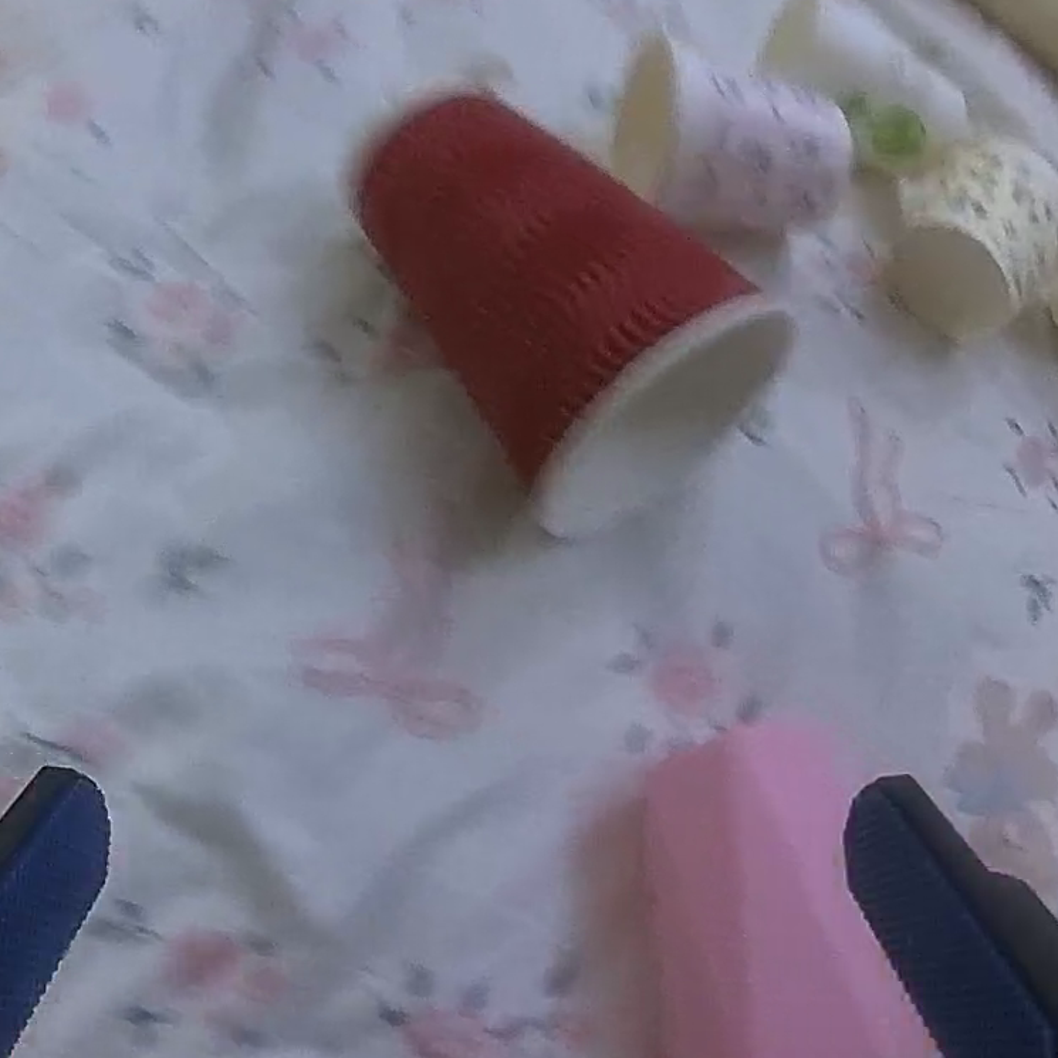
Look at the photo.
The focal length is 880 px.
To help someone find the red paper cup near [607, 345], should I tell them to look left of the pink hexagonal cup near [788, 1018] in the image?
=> yes
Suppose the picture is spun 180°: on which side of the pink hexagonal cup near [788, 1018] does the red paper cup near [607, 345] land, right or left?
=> right
